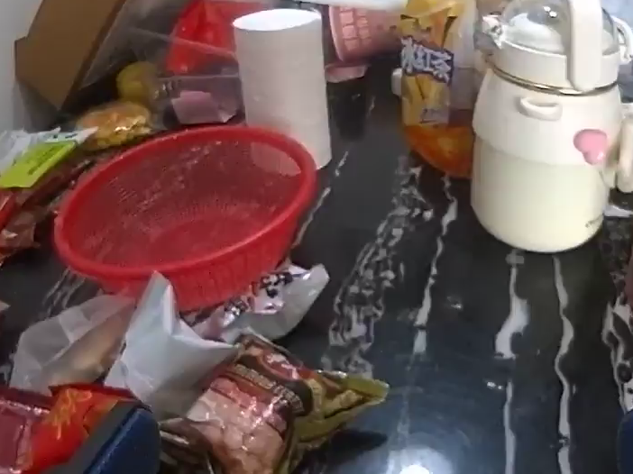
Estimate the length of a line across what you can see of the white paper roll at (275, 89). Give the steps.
Physical size ~ 6.7 cm
Endpoints: (243, 92), (325, 85)
Apparent size = sqrt((325 - 243)**2 + (92 - 85)**2) = 82 px
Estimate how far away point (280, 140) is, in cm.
38.7
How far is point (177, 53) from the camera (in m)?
0.558
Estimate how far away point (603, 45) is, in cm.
28.6
